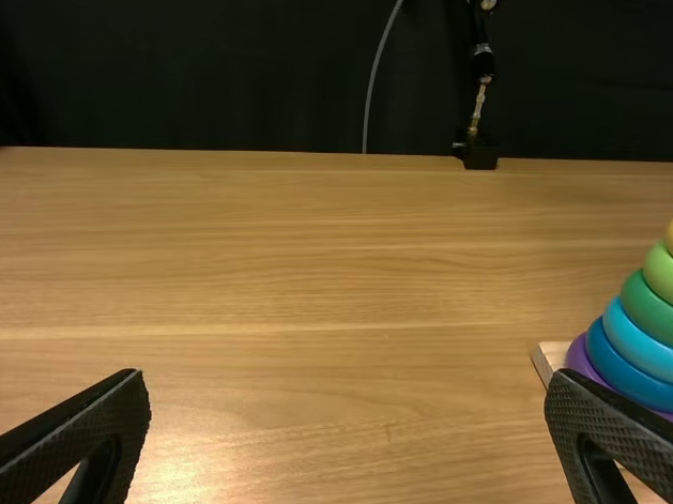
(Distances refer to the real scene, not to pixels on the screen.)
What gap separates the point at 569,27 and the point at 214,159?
57.1cm

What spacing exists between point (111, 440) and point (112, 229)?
393mm

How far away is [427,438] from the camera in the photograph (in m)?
0.246

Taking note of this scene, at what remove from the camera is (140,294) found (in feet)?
1.107

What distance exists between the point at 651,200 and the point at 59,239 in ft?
2.269

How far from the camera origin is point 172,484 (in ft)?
0.712

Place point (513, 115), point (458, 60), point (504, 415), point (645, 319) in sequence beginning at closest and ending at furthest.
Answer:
point (645, 319) < point (504, 415) < point (458, 60) < point (513, 115)

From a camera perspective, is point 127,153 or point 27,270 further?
point 127,153

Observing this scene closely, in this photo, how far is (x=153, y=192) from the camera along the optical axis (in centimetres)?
48.0

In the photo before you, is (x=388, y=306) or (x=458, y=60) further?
(x=458, y=60)

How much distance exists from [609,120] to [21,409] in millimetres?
868

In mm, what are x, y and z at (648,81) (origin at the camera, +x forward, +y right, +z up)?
(681, 518, 282)

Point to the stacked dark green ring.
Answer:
(645, 309)

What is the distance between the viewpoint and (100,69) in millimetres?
588

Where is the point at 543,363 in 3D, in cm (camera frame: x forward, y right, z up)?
(28.3, 14.1, -7.6)

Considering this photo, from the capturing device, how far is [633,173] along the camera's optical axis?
2.005 feet

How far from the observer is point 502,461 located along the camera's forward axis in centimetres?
23.6

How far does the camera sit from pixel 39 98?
1.983ft
